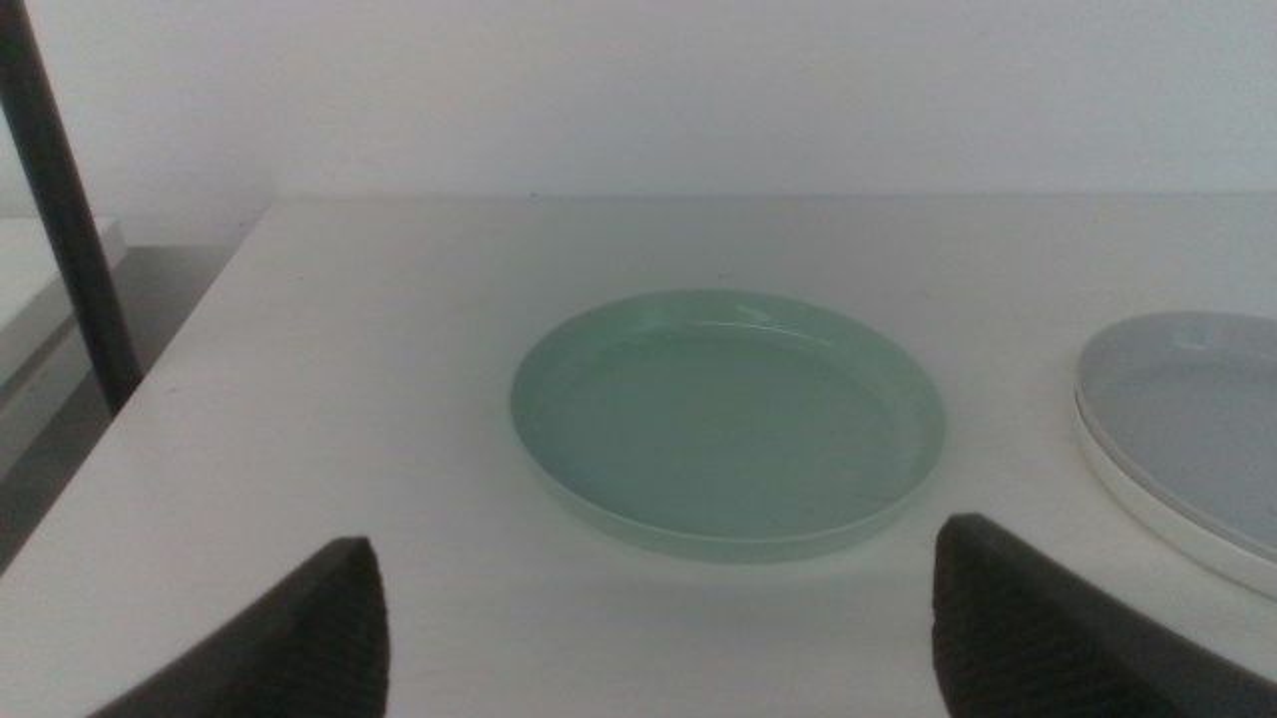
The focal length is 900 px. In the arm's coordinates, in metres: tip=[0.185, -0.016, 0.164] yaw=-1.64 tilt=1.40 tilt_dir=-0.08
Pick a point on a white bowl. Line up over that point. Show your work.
White bowl: pixel (1156, 523)
Going straight down, the gripper lands: below the image
Error right in the image ≈ 0.202 m
Error up in the image ≈ 0.178 m
Image right, in the arm's axes = (cos(yaw), sin(yaw)) = (cos(-1.64), sin(-1.64)) = (-0.069, -0.998)
Image up, in the arm's axes = (-sin(yaw), cos(yaw)) = (0.998, -0.069)
Move = error right × image right + error up × image up = 0.202 × (-0.069, -0.998) + 0.178 × (0.998, -0.069) = (0.164, -0.214) m
New position = tip + move = (0.185, -0.016) + (0.164, -0.214) = (0.349, -0.230) m
Distance to move = √(0.164² + (-0.214)²) = 0.270 m
Lined up before the move (within 0.02 m)? 0.270 ≥ 0.02, so no
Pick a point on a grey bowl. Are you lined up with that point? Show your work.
Grey bowl: pixel (1198, 407)
Going straight down, the gripper lands: below the image
Error right in the image ≈ 0.264 m
Error up in the image ≈ 0.262 m
Image right, in the arm's axes = (cos(yaw), sin(yaw)) = (cos(-1.64), sin(-1.64)) = (-0.069, -0.998)
Image up, in the arm's axes = (-sin(yaw), cos(yaw)) = (0.998, -0.069)
Move = error right × image right + error up × image up = 0.264 × (-0.069, -0.998) + 0.262 × (0.998, -0.069) = (0.243, -0.282) m
New position = tip + move = (0.185, -0.016) + (0.243, -0.282) = (0.428, -0.298) m
Distance to move = √(0.243² + (-0.282)²) = 0.372 m
Lined up (within 0.02 m)? 0.372 ≥ 0.02, so no
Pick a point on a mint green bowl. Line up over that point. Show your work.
Mint green bowl: pixel (729, 415)
Going straight down, the gripper lands: below the image
Error right in the image ≈ 0.047 m
Error up in the image ≈ 0.253 m
Image right, in the arm's axes = (cos(yaw), sin(yaw)) = (cos(-1.64), sin(-1.64)) = (-0.069, -0.998)
Image up, in the arm's axes = (-sin(yaw), cos(yaw)) = (0.998, -0.069)
Move = error right × image right + error up × image up = 0.047 × (-0.069, -0.998) + 0.253 × (0.998, -0.069) = (0.249, -0.064) m
New position = tip + move = (0.185, -0.016) + (0.249, -0.064) = (0.434, -0.080) m
Distance to move = √(0.249² + (-0.064)²) = 0.257 m
Lined up before the move (within 0.02 m)? 0.257 ≥ 0.02, so no
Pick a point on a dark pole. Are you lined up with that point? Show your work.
Dark pole: pixel (64, 200)
Going straight down, the gripper lands: below the image
Error right in the image ≈ -0.235 m
Error up in the image ≈ 0.267 m
Image right, in the arm's axes = (cos(yaw), sin(yaw)) = (cos(-1.64), sin(-1.64)) = (-0.069, -0.998)
Image up, in the arm's axes = (-sin(yaw), cos(yaw)) = (0.998, -0.069)
Move = error right × image right + error up × image up = -0.235 × (-0.069, -0.998) + 0.267 × (0.998, -0.069) = (0.283, 0.216) m
New position = tip + move = (0.185, -0.016) + (0.283, 0.216) = (0.468, 0.200) m
Distance to move = √(0.283² + 0.216²) = 0.356 m
Lined up (within 0.02 m)? 0.356 ≥ 0.02, so no
